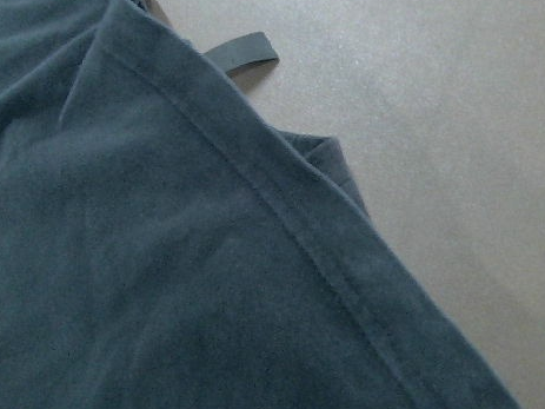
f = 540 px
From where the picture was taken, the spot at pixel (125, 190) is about 21 centimeters away.
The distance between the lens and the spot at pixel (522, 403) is 16 centimeters.
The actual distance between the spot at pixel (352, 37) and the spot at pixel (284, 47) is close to 3 centimeters.
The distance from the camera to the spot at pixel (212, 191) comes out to 20 centimeters.
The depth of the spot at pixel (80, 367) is 20 centimeters.
